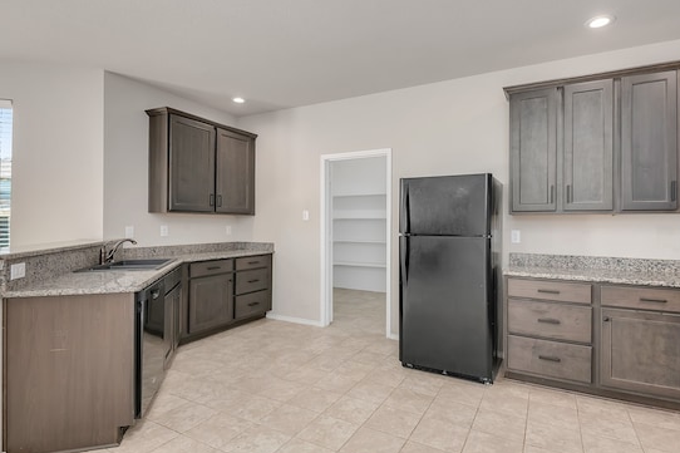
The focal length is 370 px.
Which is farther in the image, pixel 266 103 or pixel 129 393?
pixel 266 103

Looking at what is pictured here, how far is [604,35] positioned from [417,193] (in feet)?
5.91

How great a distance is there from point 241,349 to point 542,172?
3.18 m

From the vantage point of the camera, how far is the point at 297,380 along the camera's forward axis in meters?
3.02

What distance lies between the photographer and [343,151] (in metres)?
4.31

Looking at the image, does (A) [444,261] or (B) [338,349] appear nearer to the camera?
(A) [444,261]

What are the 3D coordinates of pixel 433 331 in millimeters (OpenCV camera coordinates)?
(775, 867, 3080)

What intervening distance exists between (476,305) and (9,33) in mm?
4073

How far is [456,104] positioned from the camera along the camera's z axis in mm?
3588

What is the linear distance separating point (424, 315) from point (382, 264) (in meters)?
3.37

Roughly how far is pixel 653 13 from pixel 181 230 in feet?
15.1

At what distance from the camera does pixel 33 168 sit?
11.1 feet

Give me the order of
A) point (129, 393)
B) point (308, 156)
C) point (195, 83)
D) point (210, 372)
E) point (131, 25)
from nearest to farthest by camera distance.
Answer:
point (129, 393) < point (131, 25) < point (210, 372) < point (195, 83) < point (308, 156)

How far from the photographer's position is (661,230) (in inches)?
110

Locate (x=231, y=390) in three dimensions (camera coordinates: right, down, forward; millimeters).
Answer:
(-811, 1231, 2866)

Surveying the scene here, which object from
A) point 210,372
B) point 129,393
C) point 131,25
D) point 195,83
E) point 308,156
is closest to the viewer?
point 129,393

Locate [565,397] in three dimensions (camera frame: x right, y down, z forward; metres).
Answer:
(1.63, 1.23, 2.69)

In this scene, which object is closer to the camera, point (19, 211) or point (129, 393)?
point (129, 393)

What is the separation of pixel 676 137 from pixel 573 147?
623 mm

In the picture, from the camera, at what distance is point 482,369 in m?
2.89

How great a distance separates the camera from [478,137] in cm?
348

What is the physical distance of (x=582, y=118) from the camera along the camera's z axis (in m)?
2.79

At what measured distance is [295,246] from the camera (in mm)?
4690
